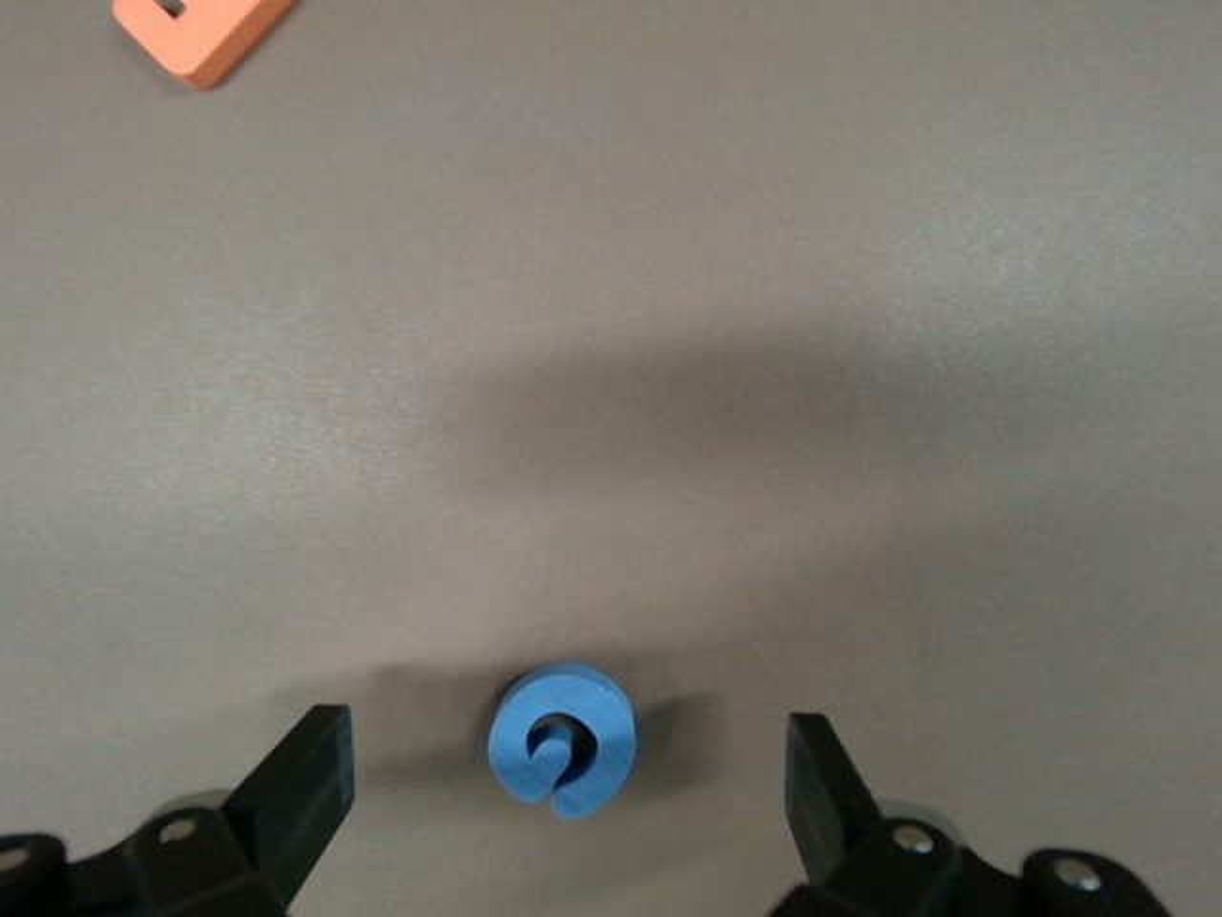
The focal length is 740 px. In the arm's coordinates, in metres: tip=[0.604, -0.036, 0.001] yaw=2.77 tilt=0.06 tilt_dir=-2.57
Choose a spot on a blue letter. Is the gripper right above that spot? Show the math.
Blue letter: at (560, 738)
Going straight down, the gripper lands at: (570, 746)
Gap right in the picture: about -0.003 m
Gap up in the picture: about 0.002 m
Picture right, in the arm's axes = (cos(yaw), sin(yaw)) = (cos(2.77), sin(2.77)) = (-0.932, 0.363)
Picture up, in the arm's axes = (-sin(yaw), cos(yaw)) = (-0.363, -0.932)
Move = gap right * picture right + gap up * picture up = -0.003 * (-0.932, 0.363) + 0.002 * (-0.363, -0.932) = (0.002, -0.003) m
New position = tip + move = (0.604, -0.036) + (0.002, -0.003) = (0.606, -0.039) m
Distance to move = sqrt(0.002^2 + (-0.003)^2) = 0.004 m
Lined up (within 0.02 m)? 0.004 < 0.02, so yes
